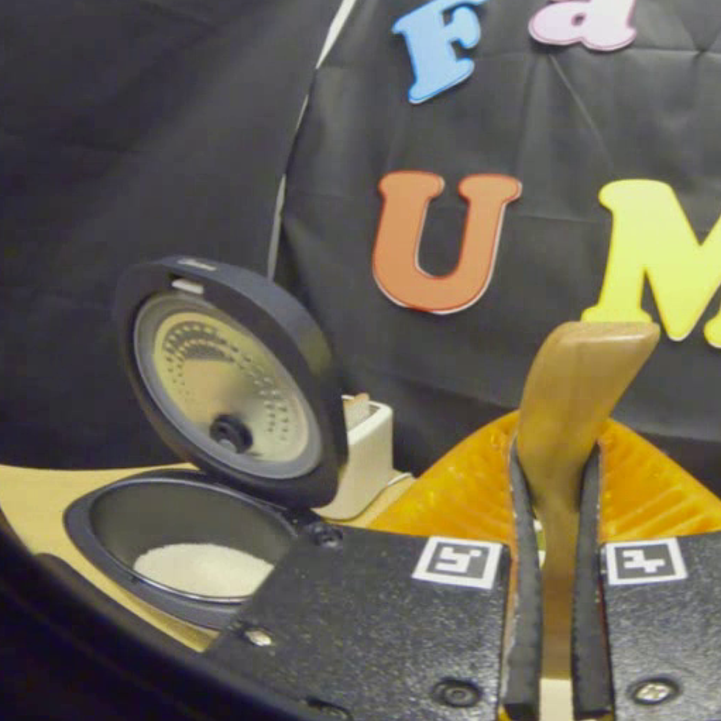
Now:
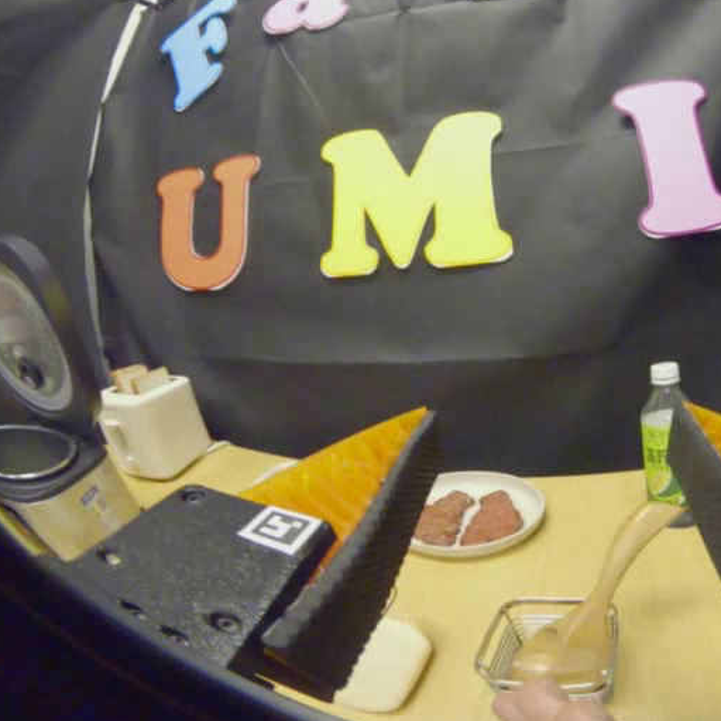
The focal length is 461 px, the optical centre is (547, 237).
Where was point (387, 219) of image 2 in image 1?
[669, 286]
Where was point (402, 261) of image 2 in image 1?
[678, 333]
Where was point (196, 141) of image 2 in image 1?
[436, 144]
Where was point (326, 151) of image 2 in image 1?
[605, 195]
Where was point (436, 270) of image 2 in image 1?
[712, 348]
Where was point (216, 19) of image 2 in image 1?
[465, 9]
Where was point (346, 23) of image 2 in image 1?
[633, 51]
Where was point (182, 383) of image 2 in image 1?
[386, 413]
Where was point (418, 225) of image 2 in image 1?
[703, 299]
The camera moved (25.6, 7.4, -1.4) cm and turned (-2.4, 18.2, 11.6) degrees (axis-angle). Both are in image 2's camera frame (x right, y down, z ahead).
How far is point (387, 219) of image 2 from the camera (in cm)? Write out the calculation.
In image 1: (669, 286)
Lens distortion: too large to triangulate
Estimated depth ≈ 76.7 cm
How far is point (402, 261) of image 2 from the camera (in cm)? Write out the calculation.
In image 1: (678, 333)
Lens distortion: too large to triangulate
Estimated depth ≈ 75.1 cm
